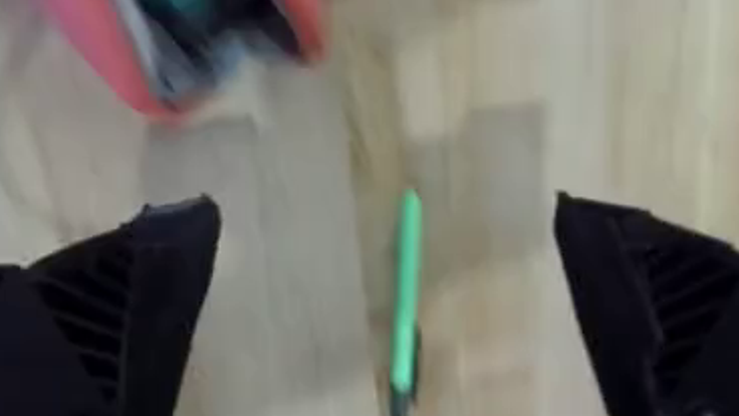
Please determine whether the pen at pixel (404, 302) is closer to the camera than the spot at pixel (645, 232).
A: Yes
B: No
B
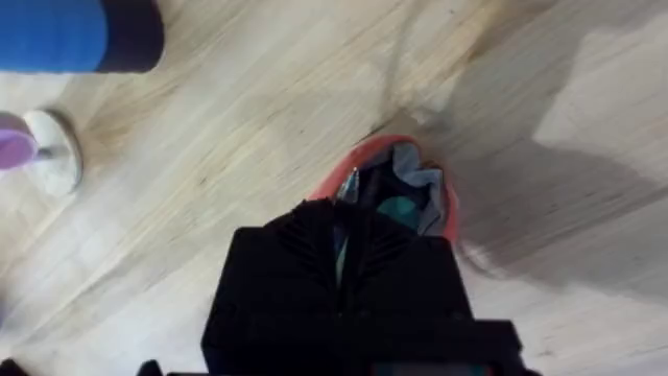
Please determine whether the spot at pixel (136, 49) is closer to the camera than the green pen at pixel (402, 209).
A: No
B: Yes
A
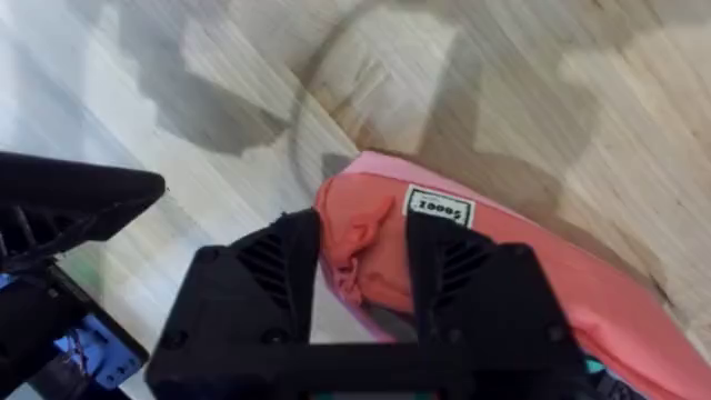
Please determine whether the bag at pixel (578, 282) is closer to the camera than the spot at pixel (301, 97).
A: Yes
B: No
A
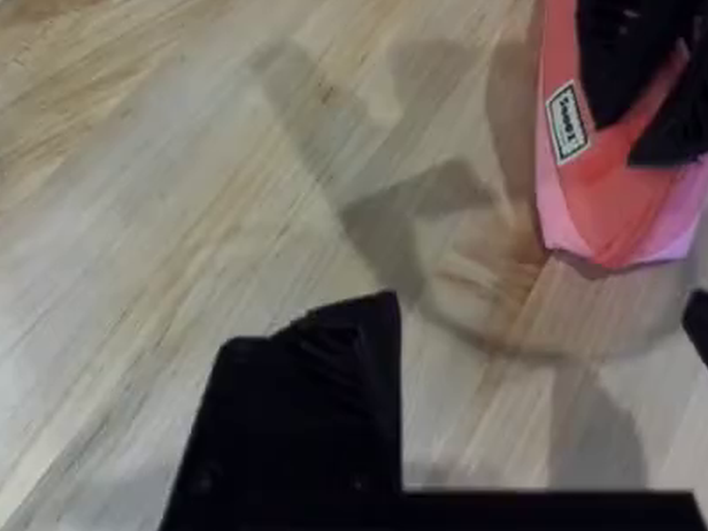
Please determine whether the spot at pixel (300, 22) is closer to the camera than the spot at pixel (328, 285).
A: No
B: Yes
A
